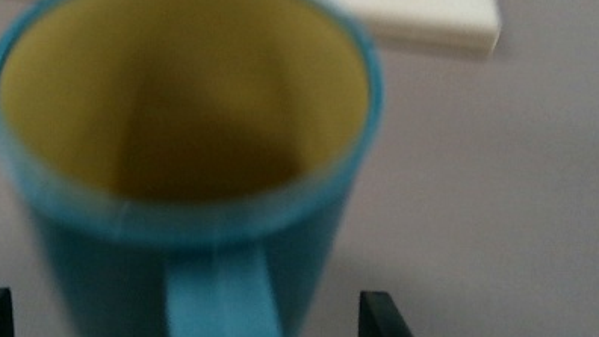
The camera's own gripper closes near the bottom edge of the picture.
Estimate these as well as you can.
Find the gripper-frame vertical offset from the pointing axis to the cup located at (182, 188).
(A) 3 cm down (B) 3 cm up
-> B
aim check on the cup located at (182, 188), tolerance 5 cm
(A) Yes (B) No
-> A
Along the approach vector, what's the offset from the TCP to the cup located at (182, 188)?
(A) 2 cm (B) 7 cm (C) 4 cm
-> C
